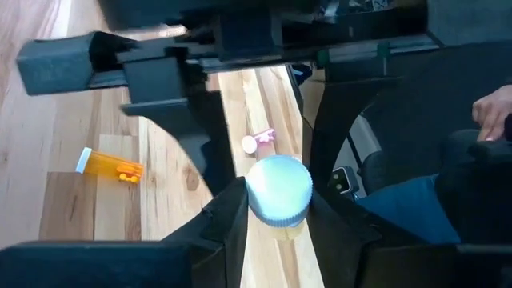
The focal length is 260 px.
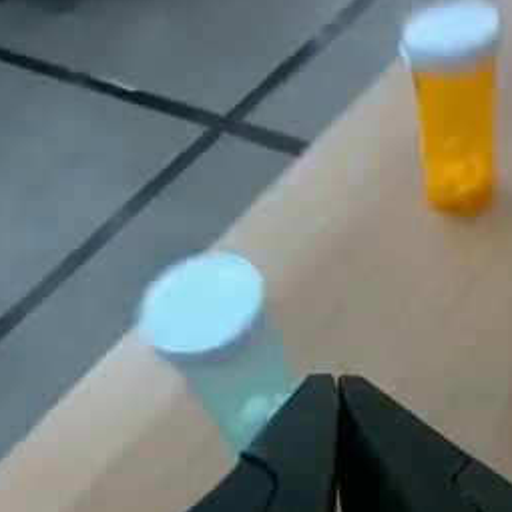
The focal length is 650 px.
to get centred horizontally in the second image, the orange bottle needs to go left.
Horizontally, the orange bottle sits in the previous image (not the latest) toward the left.
